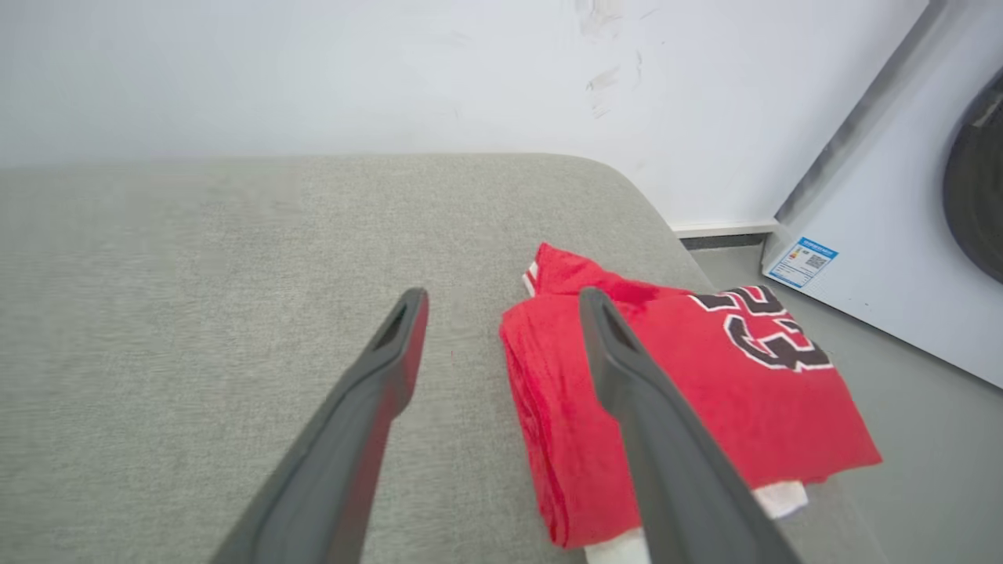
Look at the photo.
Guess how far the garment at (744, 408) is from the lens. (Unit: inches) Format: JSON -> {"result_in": 7.8}
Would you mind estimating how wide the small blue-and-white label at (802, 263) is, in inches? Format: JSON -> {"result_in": 4.1}
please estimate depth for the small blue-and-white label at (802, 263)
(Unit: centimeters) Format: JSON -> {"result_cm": 76.5}
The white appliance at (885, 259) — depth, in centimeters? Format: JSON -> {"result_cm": 68.3}
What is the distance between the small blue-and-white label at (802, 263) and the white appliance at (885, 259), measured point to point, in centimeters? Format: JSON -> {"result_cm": 13.2}
